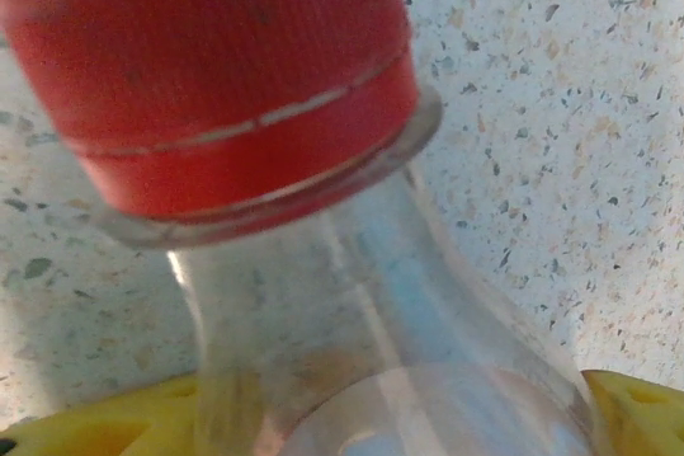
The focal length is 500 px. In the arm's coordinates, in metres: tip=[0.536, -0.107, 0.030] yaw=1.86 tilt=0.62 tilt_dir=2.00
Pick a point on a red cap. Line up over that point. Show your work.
Red cap: at (241, 55)
Where the gripper would land: (412, 394)
Gap right in the picture ≈ -0.021 m
Gap up in the picture ≈ 0.062 m
Picture right, in the arm's axes = (cos(yaw), sin(yaw)) = (cos(1.86), sin(1.86)) = (-0.285, 0.958)
Picture up, in the arm's axes = (-sin(yaw), cos(yaw)) = (-0.958, -0.285)
Move = gap right × picture right + gap up × picture up = -0.021 × (-0.285, 0.958) + 0.062 × (-0.958, -0.285) = (-0.053, -0.038) m
New position = tip + move = (0.536, -0.107) + (-0.053, -0.038) = (0.483, -0.145) m
Length of the move = √((-0.053)² + (-0.038)²) = 0.065 m
Lined up already (within 0.02 m)? 0.065 ≥ 0.02, so no
